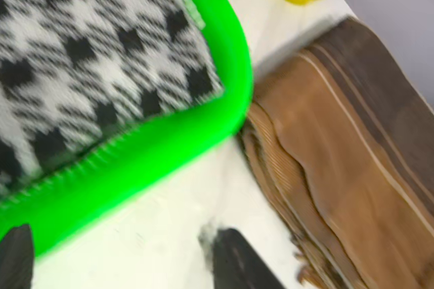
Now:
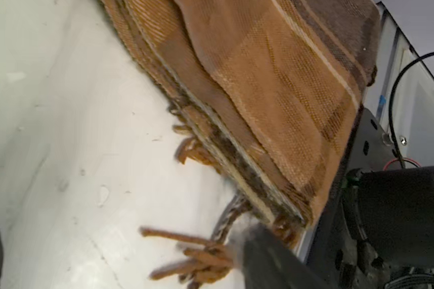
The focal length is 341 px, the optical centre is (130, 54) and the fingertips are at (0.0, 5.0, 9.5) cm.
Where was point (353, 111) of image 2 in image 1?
out of view
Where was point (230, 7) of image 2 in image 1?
[339, 165]
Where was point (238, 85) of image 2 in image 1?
[346, 231]
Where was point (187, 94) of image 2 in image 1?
[306, 232]
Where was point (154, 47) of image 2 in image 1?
[282, 192]
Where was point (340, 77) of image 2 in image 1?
[433, 231]
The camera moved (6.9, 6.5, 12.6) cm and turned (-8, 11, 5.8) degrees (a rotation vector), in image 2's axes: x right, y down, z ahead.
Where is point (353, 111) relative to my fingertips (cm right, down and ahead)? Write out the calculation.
Match in image 1: out of view, so can't triangulate
Estimated depth ≈ 25.3 cm
Right of the camera ≈ 16.6 cm
Down from the camera ≈ 4.0 cm
Offset = (right, down, depth) - fingertips = (16.6, 4.0, 25.3) - (0.0, 5.0, 9.5) = (16.6, -1.0, 15.8) cm
Between the fingers? no
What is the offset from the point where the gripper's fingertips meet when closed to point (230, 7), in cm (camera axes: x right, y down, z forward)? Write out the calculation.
Match in image 1: (339, 165)
Lens distortion: small, but non-square pixels can throw off triangulation
Estimated depth ≈ 24.2 cm
Right of the camera ≈ 7.1 cm
Down from the camera ≈ -3.1 cm
Offset = (right, down, depth) - fingertips = (7.1, -3.1, 24.2) - (0.0, 5.0, 9.5) = (7.1, -8.1, 14.7) cm
Between the fingers? no
